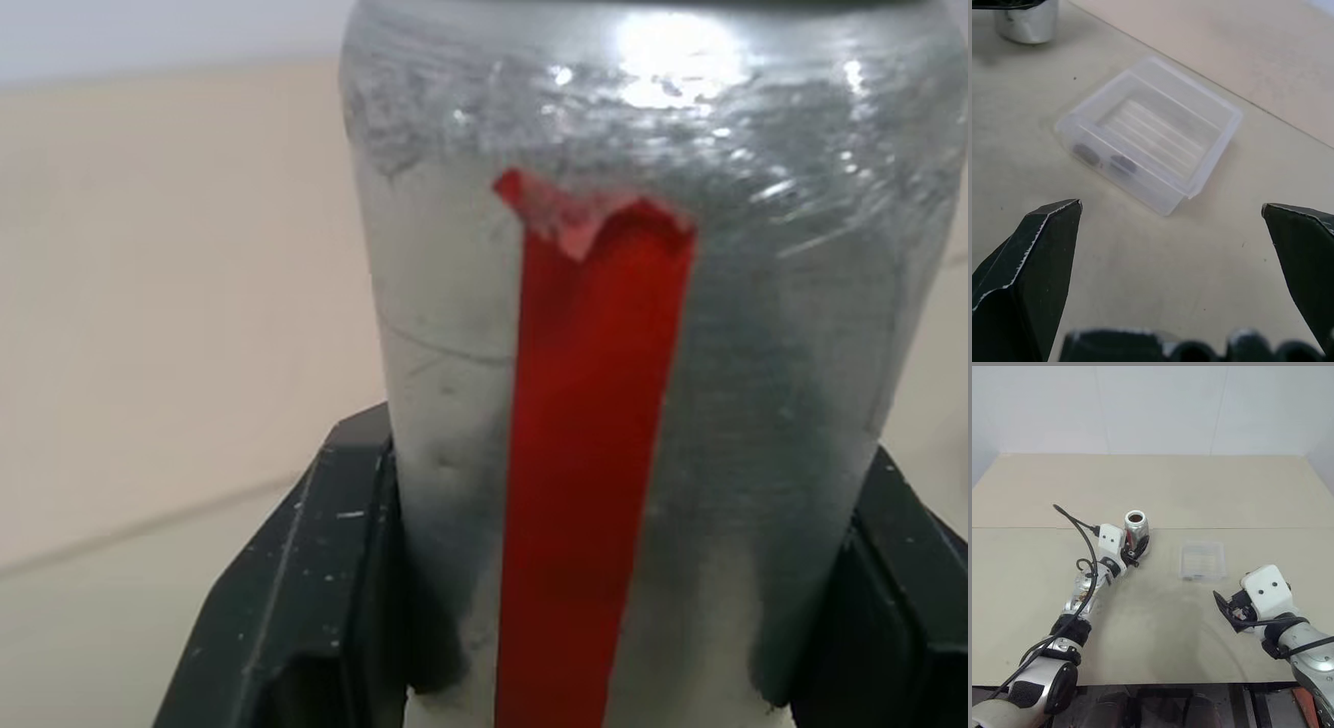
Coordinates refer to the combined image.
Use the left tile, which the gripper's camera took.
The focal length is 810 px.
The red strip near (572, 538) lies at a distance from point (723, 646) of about 0.018 metres.
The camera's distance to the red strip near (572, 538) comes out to 0.059 metres.
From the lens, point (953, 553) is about 0.065 metres away.
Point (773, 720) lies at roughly 0.077 metres from the camera.
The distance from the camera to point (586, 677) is 0.066 metres.
